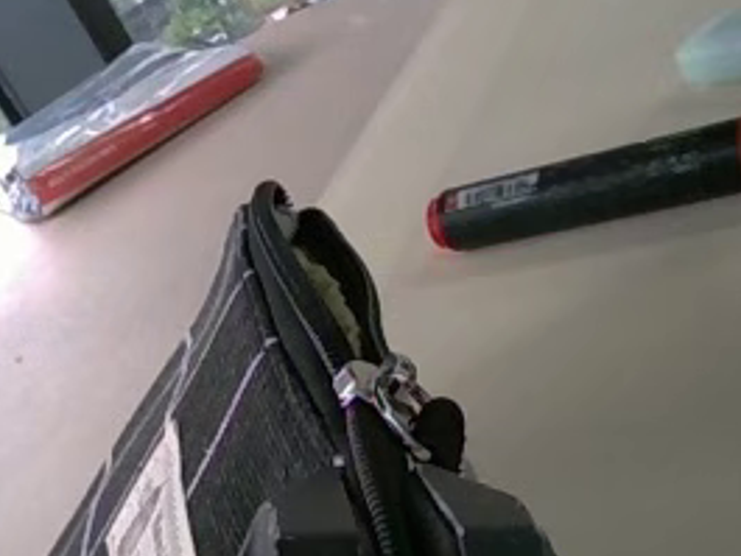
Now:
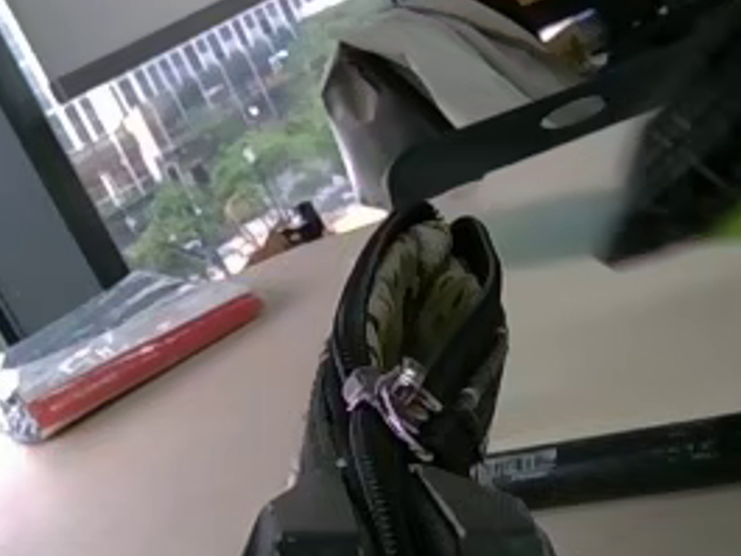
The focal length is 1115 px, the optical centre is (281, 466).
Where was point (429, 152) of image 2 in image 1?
out of view
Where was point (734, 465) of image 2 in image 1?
[717, 177]
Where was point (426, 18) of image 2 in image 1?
out of view
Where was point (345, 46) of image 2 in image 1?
out of view
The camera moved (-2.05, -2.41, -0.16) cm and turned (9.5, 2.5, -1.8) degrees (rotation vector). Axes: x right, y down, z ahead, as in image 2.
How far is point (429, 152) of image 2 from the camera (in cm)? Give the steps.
In image 1: out of view, so can't triangulate
Depth ~ 72.2 cm
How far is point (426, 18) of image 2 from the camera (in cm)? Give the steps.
In image 1: out of view, so can't triangulate
Depth ~ 95.4 cm
